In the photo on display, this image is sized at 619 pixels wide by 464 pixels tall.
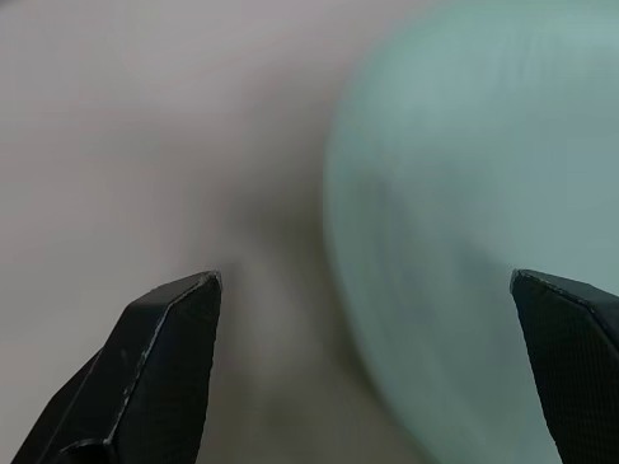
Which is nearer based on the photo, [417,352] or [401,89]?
[417,352]

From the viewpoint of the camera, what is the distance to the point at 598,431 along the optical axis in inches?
2.78

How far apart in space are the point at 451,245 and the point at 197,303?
0.227 ft

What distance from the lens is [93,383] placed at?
0.214 ft

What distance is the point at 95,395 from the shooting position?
6.4 cm

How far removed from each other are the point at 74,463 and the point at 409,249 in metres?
0.089

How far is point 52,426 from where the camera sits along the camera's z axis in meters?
0.061

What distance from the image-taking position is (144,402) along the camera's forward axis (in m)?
0.065

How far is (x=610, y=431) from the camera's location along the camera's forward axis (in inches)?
2.66

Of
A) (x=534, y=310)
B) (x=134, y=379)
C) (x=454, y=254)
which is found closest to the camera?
(x=134, y=379)

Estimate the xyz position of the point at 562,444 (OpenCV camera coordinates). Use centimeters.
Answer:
(4.2, 3.6, 8.1)

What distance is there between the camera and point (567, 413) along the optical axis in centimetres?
8.0

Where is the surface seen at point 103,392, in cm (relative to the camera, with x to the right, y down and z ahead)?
(-2.6, 2.0, 6.4)

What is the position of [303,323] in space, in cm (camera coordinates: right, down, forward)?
(-0.1, 2.1, 11.4)

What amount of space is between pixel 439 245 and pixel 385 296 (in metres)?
0.022

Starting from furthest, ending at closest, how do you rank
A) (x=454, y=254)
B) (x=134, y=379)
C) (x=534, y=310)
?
1. (x=454, y=254)
2. (x=534, y=310)
3. (x=134, y=379)

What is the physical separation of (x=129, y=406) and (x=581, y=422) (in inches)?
2.61

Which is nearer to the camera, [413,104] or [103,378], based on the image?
[103,378]

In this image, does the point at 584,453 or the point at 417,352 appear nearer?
the point at 584,453

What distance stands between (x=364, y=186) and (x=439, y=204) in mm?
21

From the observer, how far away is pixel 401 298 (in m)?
0.117

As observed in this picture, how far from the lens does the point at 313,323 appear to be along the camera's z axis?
115 mm
